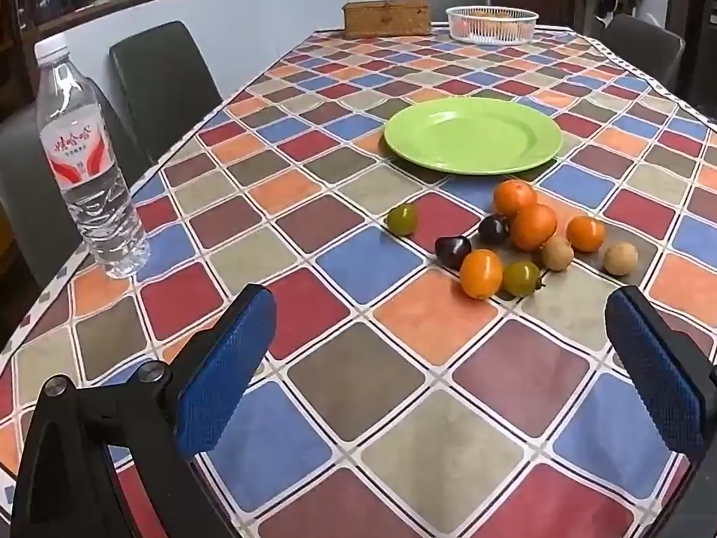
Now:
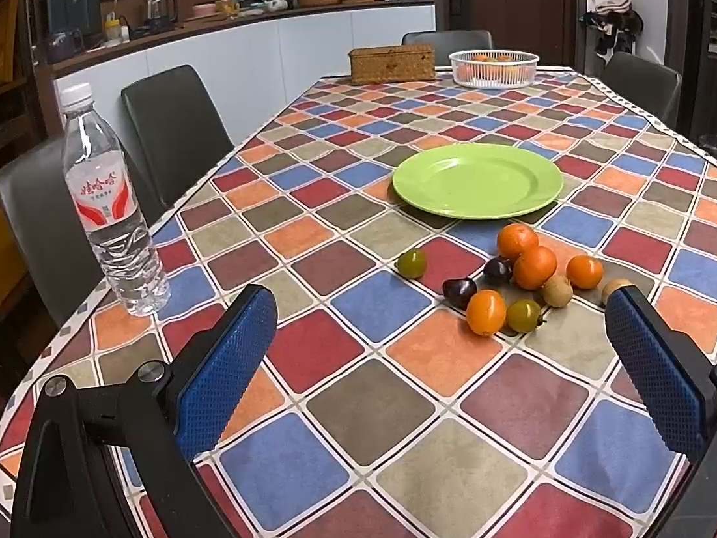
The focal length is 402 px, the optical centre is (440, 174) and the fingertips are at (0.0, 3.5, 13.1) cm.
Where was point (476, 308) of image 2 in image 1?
[471, 269]
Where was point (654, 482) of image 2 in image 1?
[658, 465]
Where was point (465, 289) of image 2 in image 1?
[459, 248]
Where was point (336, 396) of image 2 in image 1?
[319, 363]
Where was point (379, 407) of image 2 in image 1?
[365, 376]
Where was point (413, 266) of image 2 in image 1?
[404, 222]
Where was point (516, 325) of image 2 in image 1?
[513, 289]
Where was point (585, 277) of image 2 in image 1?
[586, 239]
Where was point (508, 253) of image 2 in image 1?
[505, 210]
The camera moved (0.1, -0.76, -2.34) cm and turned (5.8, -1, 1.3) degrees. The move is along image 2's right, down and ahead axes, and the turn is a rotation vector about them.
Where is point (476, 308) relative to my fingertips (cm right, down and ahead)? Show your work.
In image 1: (471, 269)
Lens distortion: small
Without the rotation = (471, 269) rotated by (-5.8, 1, -1.3) degrees = (482, 313)
Parallax in x = 482 - 476 = 6 px, too small to triangulate
Depth ≈ 29.4 cm
Right of the camera ≈ 2.7 cm
Down from the camera ≈ 10.2 cm
Offset = (right, down, depth) - fingertips = (2.7, 10.2, 29.4) - (0.0, 3.5, 13.1) = (2.7, 6.7, 16.3) cm
Would closing now pinch that exact spot? no
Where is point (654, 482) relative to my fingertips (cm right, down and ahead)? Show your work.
In image 1: (658, 465)
Lens distortion: too large to triangulate
Depth ≈ 16.2 cm
Right of the camera ≈ 12.9 cm
Down from the camera ≈ 18.7 cm
Offset = (right, down, depth) - fingertips = (12.9, 18.7, 16.2) - (0.0, 3.5, 13.1) = (12.9, 15.2, 3.1) cm
Would closing now pinch that exact spot? no
